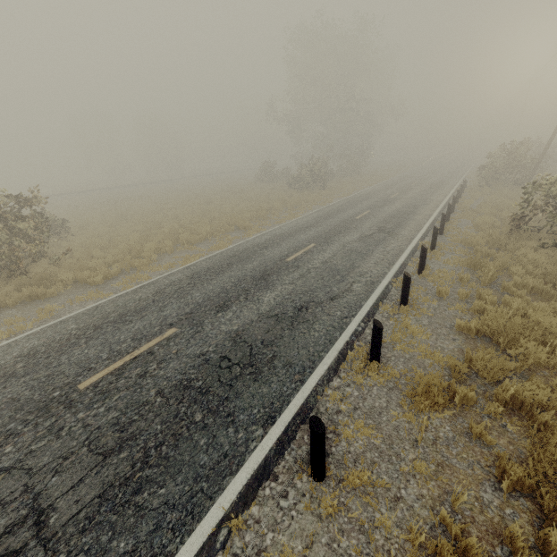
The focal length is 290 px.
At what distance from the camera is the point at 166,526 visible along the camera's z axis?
3.36 metres

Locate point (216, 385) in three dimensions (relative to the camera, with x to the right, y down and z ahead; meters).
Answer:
(-1.14, 1.98, 5.28)

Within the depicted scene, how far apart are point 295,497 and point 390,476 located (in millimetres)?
1317

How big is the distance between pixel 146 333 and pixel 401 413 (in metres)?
5.76

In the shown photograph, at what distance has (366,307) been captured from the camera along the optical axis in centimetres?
766

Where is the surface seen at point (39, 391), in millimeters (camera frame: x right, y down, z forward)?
(-4505, 2123, 5368)

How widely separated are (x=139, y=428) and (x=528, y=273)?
37.8 feet

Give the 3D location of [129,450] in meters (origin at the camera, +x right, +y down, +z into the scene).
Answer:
(-2.20, 2.53, 4.20)

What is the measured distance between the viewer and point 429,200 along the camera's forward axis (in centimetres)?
2012

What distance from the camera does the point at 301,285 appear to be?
8.85m

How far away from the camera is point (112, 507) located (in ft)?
11.6

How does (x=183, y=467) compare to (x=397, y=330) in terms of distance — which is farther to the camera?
(x=397, y=330)

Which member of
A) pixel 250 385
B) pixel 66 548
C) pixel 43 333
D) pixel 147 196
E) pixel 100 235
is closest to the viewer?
pixel 66 548

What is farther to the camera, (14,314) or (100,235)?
(100,235)

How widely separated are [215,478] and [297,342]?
3.09 meters

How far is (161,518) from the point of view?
3.43 m

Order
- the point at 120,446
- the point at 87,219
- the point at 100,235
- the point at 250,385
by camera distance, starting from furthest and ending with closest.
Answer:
1. the point at 87,219
2. the point at 100,235
3. the point at 250,385
4. the point at 120,446

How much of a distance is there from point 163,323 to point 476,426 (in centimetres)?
674

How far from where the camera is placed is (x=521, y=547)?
2987 millimetres

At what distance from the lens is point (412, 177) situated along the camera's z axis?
108ft

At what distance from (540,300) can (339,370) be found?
257 inches

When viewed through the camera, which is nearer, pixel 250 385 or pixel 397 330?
pixel 250 385

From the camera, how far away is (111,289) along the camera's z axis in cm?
1018
